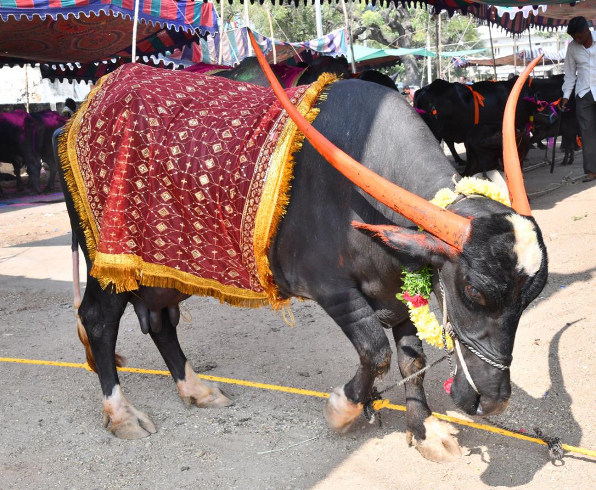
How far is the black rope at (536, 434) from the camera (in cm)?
253.9
